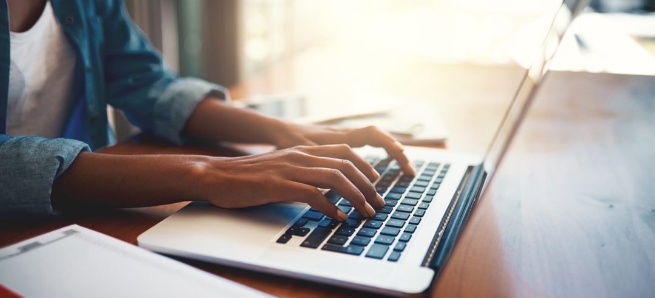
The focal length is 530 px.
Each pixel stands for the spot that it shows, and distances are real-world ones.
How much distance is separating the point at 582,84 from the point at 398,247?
3.76 ft

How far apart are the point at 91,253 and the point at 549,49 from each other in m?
0.73

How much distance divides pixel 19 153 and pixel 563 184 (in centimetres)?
72

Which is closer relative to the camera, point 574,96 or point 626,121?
point 626,121

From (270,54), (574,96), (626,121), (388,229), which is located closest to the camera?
(388,229)

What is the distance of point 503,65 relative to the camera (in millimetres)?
1675

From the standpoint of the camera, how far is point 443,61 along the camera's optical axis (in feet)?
5.78

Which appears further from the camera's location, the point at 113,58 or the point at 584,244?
the point at 113,58

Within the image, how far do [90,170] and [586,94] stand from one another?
119 centimetres

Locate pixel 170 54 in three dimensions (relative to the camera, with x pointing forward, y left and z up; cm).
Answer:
(245, 73, 44)

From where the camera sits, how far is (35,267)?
0.46 m

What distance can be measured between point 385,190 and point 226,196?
214mm

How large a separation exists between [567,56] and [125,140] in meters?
1.90

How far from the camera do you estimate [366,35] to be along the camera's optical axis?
3426 millimetres

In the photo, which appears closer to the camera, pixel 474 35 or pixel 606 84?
pixel 606 84

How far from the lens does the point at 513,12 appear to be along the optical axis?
3148mm

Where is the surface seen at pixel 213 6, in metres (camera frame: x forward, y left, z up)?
(2.76, 0.60, 0.75)

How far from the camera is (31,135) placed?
952 mm

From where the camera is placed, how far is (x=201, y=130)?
951 mm

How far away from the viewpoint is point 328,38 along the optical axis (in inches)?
135

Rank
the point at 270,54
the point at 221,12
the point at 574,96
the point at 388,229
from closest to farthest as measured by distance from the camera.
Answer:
1. the point at 388,229
2. the point at 574,96
3. the point at 221,12
4. the point at 270,54

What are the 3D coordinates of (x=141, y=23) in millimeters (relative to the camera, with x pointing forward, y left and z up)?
(2121, 753, 507)

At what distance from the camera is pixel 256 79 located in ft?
4.94
